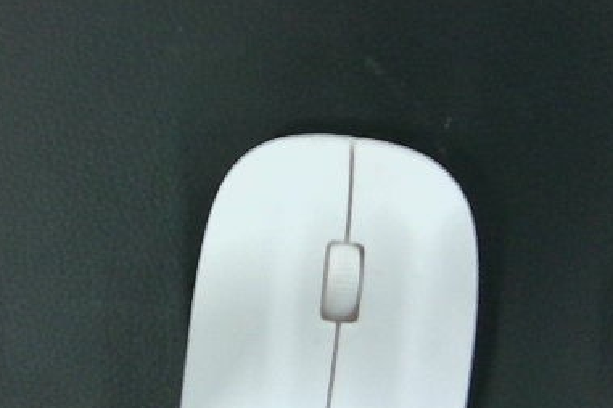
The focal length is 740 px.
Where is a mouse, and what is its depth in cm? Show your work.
Position in the image: (330, 342)
Edges: (187, 339), (470, 371)
Apparent size = √((470 − 187)² + (371 − 339)²) = 285 px
Real size ≈ 5.8 cm
Distance from the camera = focal length × real size ÷ apparent size = 740 × 5.8 ÷ 285 = 15.1 cm
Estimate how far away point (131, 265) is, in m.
0.167
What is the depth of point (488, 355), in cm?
17.5
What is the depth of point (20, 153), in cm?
16.0
